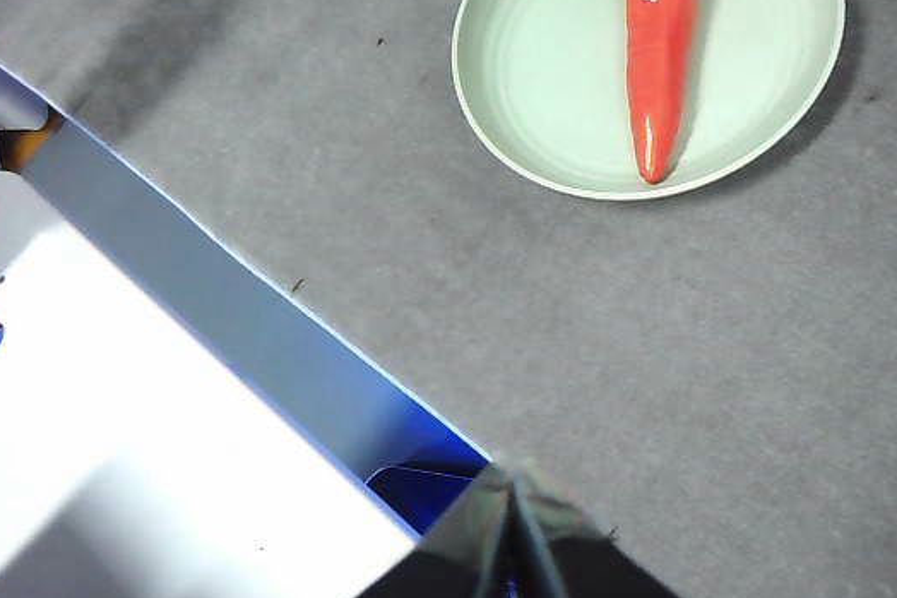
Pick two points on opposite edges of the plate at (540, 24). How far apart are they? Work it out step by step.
True span: about 19.2 cm
Edges: (452, 60), (834, 60)
Span in the image = 834 - 452 = 382 px
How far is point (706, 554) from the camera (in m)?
0.34
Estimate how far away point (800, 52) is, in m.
0.38
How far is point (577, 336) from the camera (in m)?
0.38
